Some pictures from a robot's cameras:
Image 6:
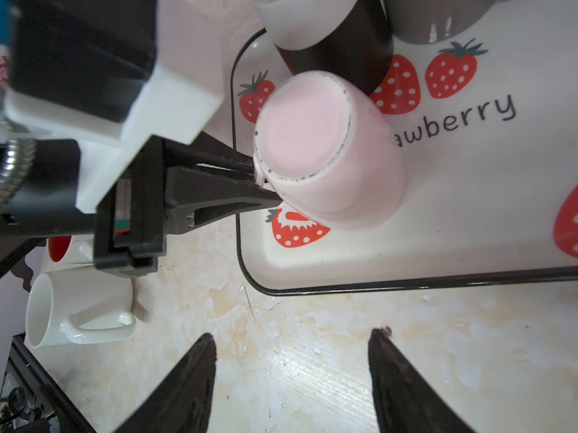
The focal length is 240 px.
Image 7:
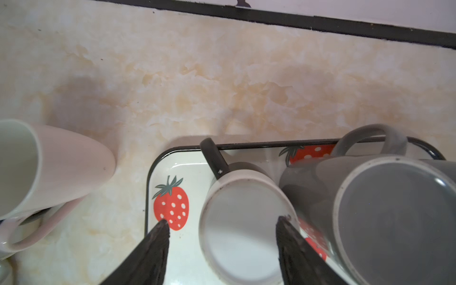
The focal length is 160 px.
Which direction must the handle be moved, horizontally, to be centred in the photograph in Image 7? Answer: left
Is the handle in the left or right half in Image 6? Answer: left
